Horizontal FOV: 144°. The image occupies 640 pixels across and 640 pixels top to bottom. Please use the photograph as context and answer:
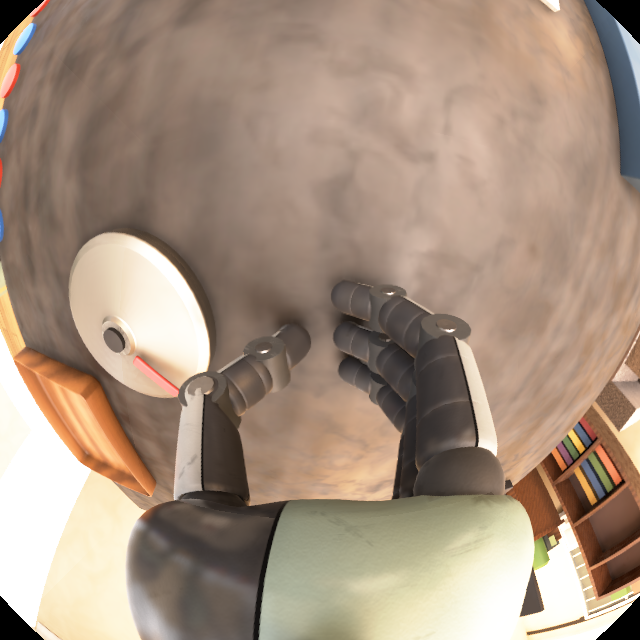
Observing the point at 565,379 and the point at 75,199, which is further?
the point at 565,379

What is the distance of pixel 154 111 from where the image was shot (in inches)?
3.10

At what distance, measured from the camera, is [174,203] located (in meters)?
0.105

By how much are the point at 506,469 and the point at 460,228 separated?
376 millimetres

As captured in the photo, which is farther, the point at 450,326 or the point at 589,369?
the point at 589,369

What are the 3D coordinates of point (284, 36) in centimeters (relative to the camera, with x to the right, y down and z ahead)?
(-1.7, -13.4, 6.5)

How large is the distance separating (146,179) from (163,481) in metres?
0.369

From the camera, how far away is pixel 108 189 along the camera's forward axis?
3.78 inches

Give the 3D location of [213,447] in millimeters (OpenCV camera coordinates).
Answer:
(-32, 38, 65)

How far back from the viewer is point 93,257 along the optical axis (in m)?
0.101

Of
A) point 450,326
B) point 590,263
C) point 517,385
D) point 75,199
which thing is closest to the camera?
point 450,326

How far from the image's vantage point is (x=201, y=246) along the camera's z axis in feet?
0.383

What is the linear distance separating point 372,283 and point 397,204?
42mm

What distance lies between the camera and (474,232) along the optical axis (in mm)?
113

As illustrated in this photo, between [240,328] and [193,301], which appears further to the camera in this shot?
[240,328]

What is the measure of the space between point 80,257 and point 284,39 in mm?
162

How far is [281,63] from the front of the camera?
0.240 ft

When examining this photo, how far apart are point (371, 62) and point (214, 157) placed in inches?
3.47

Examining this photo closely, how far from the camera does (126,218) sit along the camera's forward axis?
0.347 feet

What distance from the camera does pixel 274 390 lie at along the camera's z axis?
0.113m

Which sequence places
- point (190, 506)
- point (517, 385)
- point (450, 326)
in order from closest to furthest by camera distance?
point (190, 506) → point (450, 326) → point (517, 385)

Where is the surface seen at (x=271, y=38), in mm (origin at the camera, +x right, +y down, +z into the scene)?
(-23, -133, 65)

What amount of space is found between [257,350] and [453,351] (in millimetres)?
80
